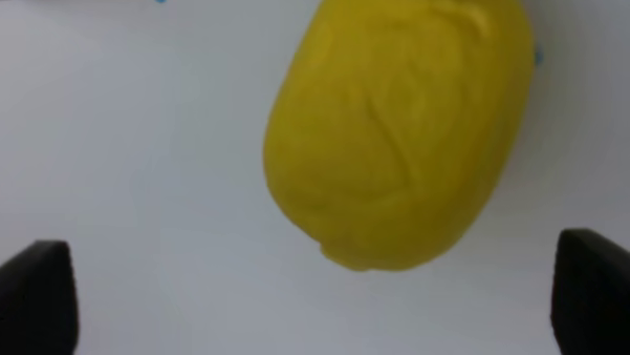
Looking through the wrist camera, the vertical separation between the gripper's forward line and the lemon is 0.7 inches up.
With the gripper as reference, the lemon sits to the right.
In the pointing direction, the distance still to close between the jaws and the lemon is 1.4 inches.
